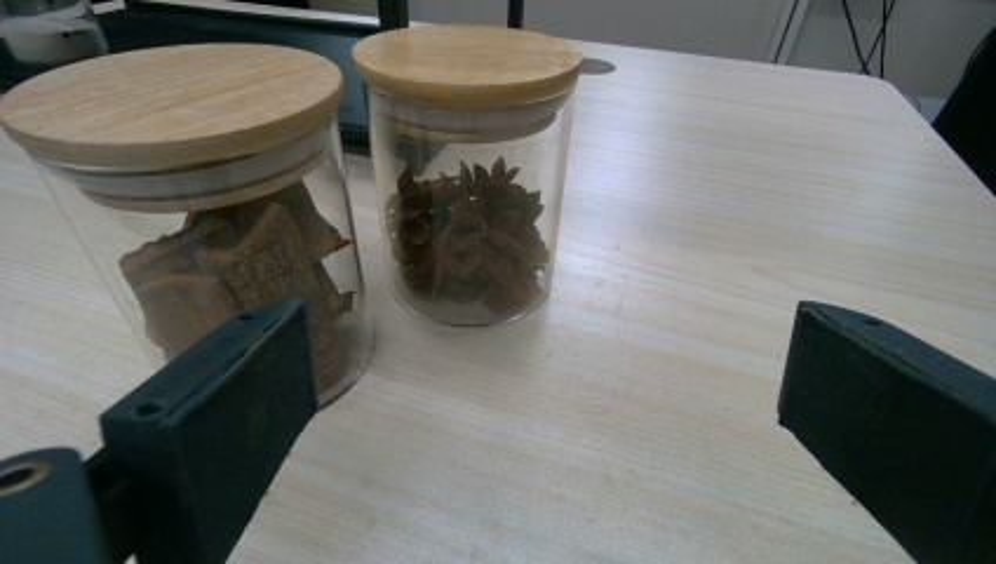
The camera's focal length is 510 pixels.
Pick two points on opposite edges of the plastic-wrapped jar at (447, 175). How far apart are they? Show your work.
Physical size ≈ 5.9 cm
Opposite edges: (377, 175), (562, 175)
Apparent size = 562 - 377 = 185 px
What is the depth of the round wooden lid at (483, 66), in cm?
13.8
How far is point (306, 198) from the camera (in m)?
0.117
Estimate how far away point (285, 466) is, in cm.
13.9
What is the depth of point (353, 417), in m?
0.152
